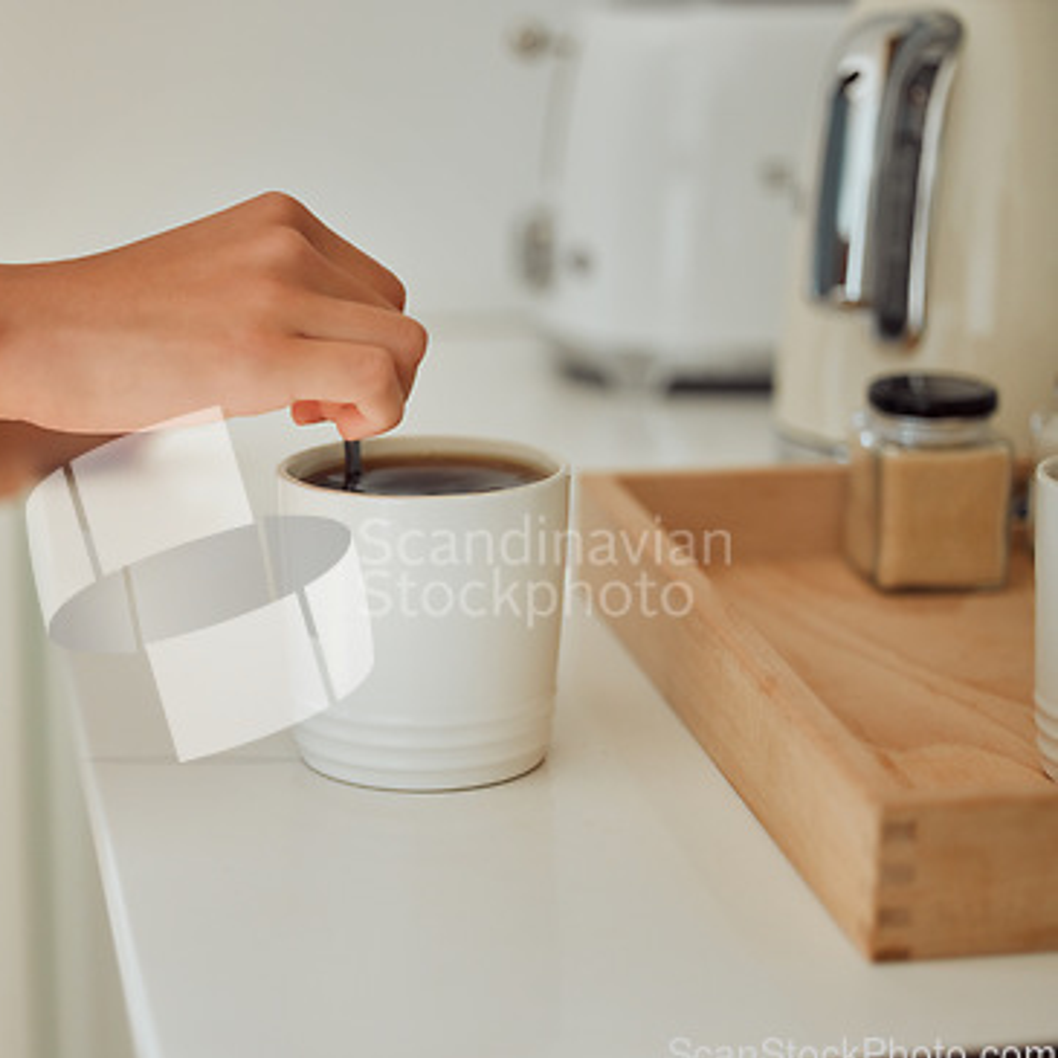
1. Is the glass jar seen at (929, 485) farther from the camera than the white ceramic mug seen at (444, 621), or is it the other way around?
the glass jar
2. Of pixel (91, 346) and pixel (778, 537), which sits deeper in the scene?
pixel (778, 537)
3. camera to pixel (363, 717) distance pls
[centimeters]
approx. 79.8 cm
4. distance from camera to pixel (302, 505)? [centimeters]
approx. 79.8 cm
